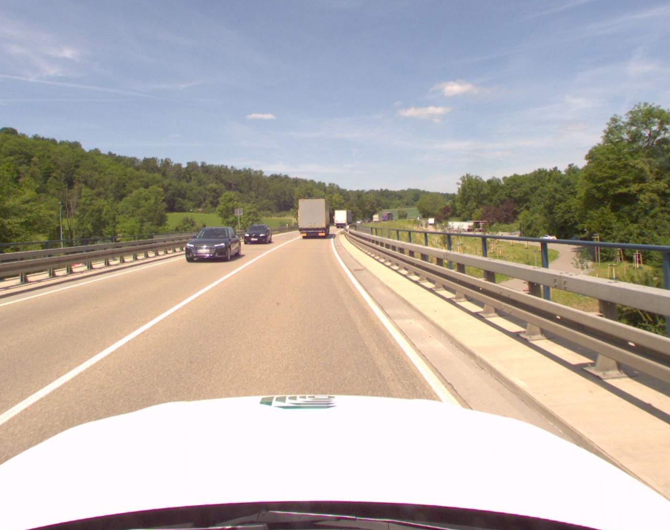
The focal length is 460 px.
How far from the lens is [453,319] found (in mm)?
7064

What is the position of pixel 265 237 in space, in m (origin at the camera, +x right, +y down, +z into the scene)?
(-5.52, -2.06, 34.97)

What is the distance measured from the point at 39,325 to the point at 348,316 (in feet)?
16.2

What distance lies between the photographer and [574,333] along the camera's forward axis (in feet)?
14.4

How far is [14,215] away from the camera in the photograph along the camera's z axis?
37024 millimetres

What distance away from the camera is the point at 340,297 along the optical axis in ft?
31.7

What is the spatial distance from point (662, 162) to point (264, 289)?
68.7 meters

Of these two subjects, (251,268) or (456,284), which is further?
(251,268)

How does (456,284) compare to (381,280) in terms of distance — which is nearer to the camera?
(456,284)

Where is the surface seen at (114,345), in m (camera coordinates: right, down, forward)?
(-2.88, 1.02, 5.83)

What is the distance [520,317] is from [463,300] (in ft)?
9.45

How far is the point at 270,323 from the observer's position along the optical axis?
721cm

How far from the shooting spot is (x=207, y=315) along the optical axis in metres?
7.81

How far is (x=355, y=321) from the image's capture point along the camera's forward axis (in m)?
7.45

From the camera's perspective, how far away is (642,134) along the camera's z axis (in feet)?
218

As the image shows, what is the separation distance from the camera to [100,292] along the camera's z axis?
1050cm

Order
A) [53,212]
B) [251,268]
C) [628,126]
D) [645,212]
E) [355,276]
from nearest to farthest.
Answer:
[355,276], [251,268], [53,212], [645,212], [628,126]

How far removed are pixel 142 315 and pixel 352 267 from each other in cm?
950

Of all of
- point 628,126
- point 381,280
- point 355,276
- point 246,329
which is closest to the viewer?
point 246,329

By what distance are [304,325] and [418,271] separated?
3931 millimetres

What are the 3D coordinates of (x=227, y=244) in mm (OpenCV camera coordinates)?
(-4765, -899, 19613)

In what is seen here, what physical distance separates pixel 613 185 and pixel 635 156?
4.69 m
